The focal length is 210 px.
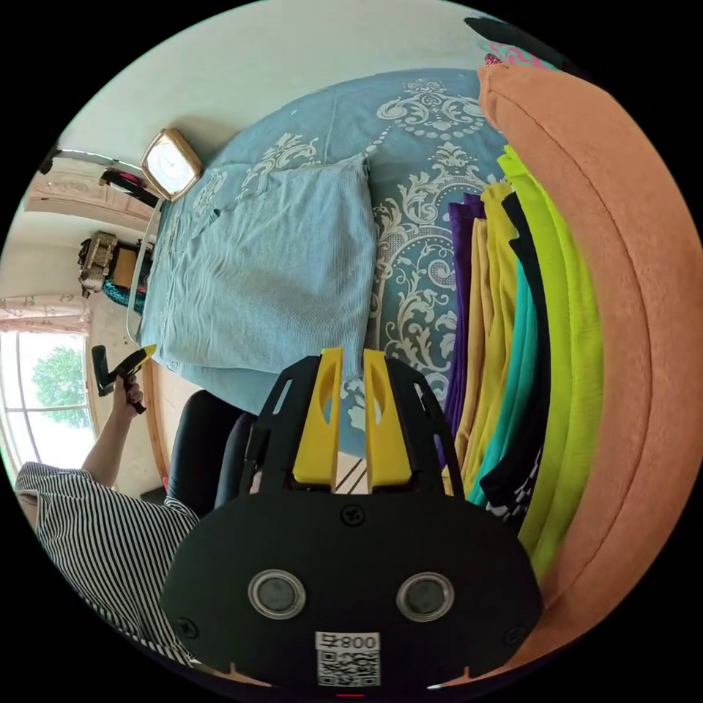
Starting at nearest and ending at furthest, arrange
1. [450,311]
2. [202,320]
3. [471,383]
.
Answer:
[471,383] < [450,311] < [202,320]

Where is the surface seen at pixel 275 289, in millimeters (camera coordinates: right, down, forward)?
(-144, -125, 350)

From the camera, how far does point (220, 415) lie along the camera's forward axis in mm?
494

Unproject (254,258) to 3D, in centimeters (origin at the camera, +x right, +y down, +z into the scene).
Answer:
(-21.4, -21.2, 38.1)

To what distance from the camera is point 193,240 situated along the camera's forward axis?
49.7cm

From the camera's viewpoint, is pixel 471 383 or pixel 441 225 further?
pixel 441 225

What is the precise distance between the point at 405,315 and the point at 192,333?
0.55m

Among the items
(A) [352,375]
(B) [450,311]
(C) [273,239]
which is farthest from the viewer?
(C) [273,239]

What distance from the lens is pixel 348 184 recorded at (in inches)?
11.39

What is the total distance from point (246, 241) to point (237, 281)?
10.0cm

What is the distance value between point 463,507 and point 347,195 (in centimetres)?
40.9

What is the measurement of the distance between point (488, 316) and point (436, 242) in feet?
0.43

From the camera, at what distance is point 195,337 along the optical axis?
1.510 ft

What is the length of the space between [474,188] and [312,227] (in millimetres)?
279

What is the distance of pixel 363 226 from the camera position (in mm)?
281

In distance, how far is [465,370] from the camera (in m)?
0.21

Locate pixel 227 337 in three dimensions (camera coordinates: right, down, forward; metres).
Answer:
(-0.285, -0.046, 0.409)

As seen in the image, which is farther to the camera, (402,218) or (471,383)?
(402,218)

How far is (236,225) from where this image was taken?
41.4cm

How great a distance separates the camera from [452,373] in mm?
228

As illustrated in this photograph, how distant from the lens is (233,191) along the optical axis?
46.0cm

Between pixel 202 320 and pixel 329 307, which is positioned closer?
pixel 329 307

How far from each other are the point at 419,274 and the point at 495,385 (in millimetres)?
172
